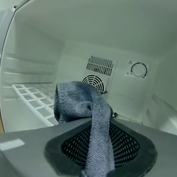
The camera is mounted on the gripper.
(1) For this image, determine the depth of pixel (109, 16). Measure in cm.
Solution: About 9.7 cm from the camera.
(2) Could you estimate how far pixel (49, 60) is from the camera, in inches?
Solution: 12.0 in from the camera.
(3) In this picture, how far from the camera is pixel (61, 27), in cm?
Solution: Pixel (61, 27) sits about 18.8 cm away.
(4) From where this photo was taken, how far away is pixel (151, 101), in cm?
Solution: Maybe 17.5 cm.
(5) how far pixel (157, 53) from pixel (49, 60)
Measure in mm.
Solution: It comes to 339 mm.
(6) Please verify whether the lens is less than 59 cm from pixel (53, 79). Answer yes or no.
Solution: Yes
